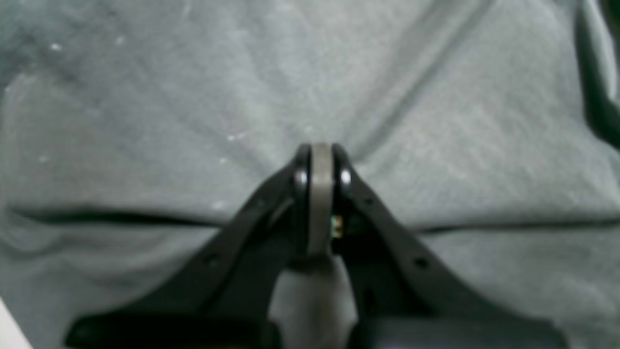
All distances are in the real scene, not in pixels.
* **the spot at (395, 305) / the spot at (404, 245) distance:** 1.4 centimetres
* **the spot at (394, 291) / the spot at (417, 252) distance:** 1.1 centimetres
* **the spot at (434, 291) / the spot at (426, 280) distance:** 0.3 centimetres
